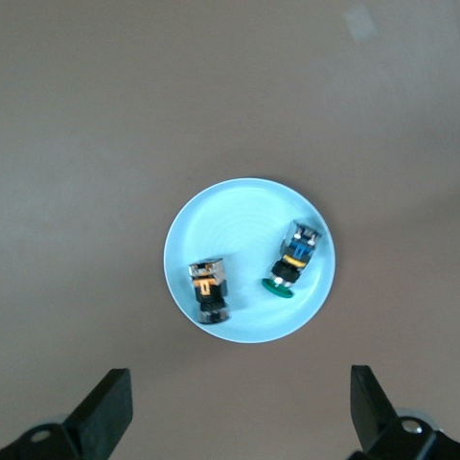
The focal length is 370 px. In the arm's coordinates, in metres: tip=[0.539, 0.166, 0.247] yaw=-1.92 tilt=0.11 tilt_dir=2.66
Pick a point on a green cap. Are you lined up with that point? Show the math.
Green cap: at (293, 260)
Where the gripper would land: (260, 244)
Offset right in the image: about 0.034 m
Offset up in the image: about -0.008 m
Image right, in the arm's axes = (cos(yaw), sin(yaw)) = (cos(-1.92), sin(-1.92)) = (-0.342, -0.940)
Image up, in the arm's axes = (-sin(yaw), cos(yaw)) = (0.940, -0.342)
Move = offset right * image right + offset up * image up = 0.034 * (-0.342, -0.940) + (-0.008) * (0.940, -0.342) = (-0.019, -0.029) m
New position = tip + move = (0.539, 0.166) + (-0.019, -0.029) = (0.520, 0.137) m
Distance to move = sqrt((-0.019)^2 + (-0.029)^2) = 0.035 m
Lined up (within 0.02 m)? 0.035 >= 0.02, so no
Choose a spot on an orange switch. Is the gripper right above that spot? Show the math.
Orange switch: at (207, 290)
Where the gripper would land: (260, 244)
Offset right in the image: about -0.055 m
Offset up in the image: about -0.039 m
Image right, in the arm's axes = (cos(yaw), sin(yaw)) = (cos(-1.92), sin(-1.92)) = (-0.342, -0.940)
Image up, in the arm's axes = (-sin(yaw), cos(yaw)) = (0.940, -0.342)
Move = offset right * image right + offset up * image up = -0.055 * (-0.342, -0.940) + (-0.039) * (0.940, -0.342) = (-0.018, 0.065) m
New position = tip + move = (0.539, 0.166) + (-0.018, 0.065) = (0.521, 0.231) m
Distance to move = sqrt((-0.018)^2 + 0.065^2) = 0.067 m
Lined up (within 0.02 m)? 0.067 >= 0.02, so no
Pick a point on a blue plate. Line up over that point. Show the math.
Blue plate: at (244, 225)
Where the gripper would land: (260, 244)
Offset right in the image: about -0.018 m
Offset up in the image: about 0.022 m
Image right, in the arm's axes = (cos(yaw), sin(yaw)) = (cos(-1.92), sin(-1.92)) = (-0.342, -0.940)
Image up, in the arm's axes = (-sin(yaw), cos(yaw)) = (0.940, -0.342)
Move = offset right * image right + offset up * image up = -0.018 * (-0.342, -0.940) + 0.022 * (0.940, -0.342) = (0.027, 0.009) m
New position = tip + move = (0.539, 0.166) + (0.027, 0.009) = (0.566, 0.175) m
Distance to move = sqrt(0.027^2 + 0.009^2) = 0.028 m
Already lined up (within 0.02 m)? 0.028 >= 0.02, so no
